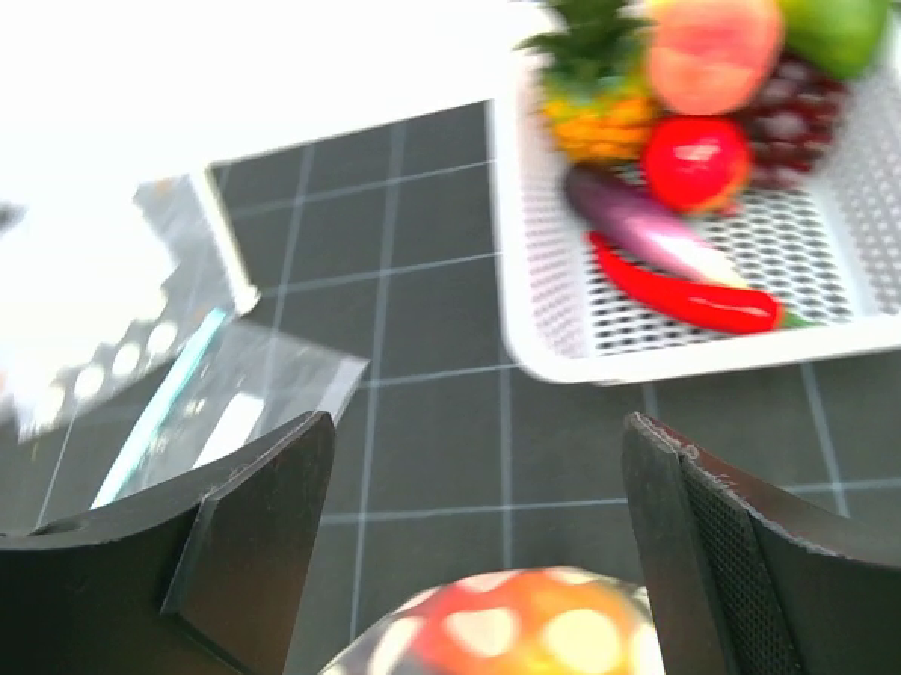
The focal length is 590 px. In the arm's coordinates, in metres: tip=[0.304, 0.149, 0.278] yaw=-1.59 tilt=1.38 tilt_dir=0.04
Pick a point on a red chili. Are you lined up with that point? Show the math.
Red chili: at (687, 295)
Where the gripper would land, going straight down: (611, 582)
Error right in the image ≈ 0.074 m
Error up in the image ≈ 0.176 m
Image right, in the arm's axes = (cos(yaw), sin(yaw)) = (cos(-1.59), sin(-1.59)) = (-0.019, -1.000)
Image up, in the arm's axes = (-sin(yaw), cos(yaw)) = (1.000, -0.019)
Move = error right · image right + error up · image up = 0.074 · (-0.019, -1.000) + 0.176 · (1.000, -0.019) = (0.175, -0.077) m
Goal = tip + move = (0.304, 0.149) + (0.175, -0.077) = (0.479, 0.072) m
Length of the move = √(0.175² + (-0.077)²) = 0.191 m
Lined up (within 0.02 m)? 0.191 ≥ 0.02, so no
